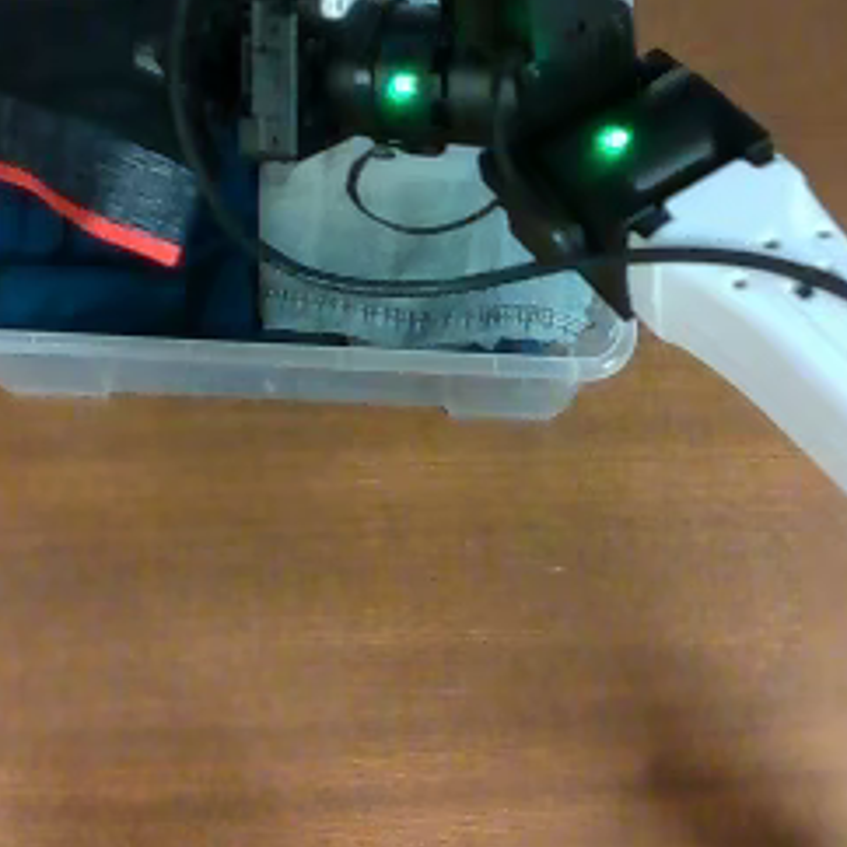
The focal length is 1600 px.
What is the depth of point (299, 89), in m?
0.633
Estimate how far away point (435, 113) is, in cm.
64.3
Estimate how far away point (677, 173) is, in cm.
55.5
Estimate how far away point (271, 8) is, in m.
0.624
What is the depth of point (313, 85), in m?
0.645
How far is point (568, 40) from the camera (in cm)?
57.7
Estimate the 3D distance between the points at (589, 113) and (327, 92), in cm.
10.9
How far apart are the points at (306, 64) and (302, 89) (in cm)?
1.0
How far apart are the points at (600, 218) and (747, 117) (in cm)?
6.4
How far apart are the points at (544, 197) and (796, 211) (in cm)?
8.8
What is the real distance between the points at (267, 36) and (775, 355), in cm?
23.5
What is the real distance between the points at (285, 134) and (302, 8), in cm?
5.0
